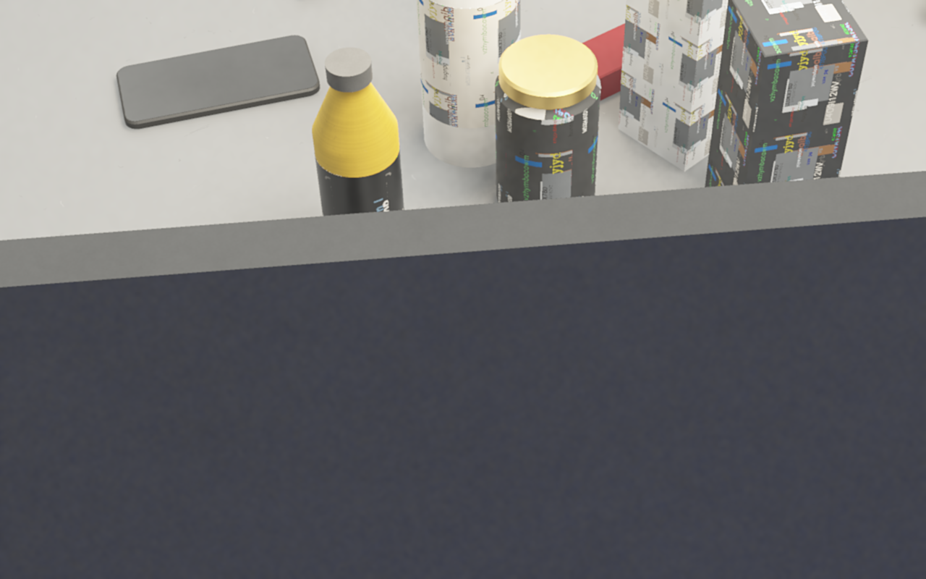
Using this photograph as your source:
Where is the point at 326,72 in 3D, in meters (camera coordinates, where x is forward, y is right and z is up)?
(0.962, -0.087, 0.139)

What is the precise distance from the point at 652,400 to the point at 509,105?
0.56 m

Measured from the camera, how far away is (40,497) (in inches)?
20.39

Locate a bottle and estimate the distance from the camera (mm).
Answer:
(356, 140), 981 mm

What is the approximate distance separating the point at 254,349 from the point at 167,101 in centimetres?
78.3

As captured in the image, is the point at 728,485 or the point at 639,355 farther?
the point at 728,485

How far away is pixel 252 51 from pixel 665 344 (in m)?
0.84

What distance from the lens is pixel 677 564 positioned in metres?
0.58

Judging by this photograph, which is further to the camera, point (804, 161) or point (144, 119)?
point (144, 119)

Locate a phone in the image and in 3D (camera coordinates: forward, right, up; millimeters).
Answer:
(216, 82), at (1232, -202, 170)

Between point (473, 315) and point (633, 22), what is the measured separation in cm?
68.2

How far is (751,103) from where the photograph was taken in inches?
38.46

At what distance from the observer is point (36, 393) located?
0.48 metres

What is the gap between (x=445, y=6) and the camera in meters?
1.06

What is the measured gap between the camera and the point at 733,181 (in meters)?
1.04

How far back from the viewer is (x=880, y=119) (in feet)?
3.91

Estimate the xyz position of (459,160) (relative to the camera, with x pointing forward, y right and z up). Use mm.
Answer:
(1161, -3, 100)

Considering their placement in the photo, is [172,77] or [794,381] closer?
[794,381]

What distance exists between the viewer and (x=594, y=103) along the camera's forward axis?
3.433ft
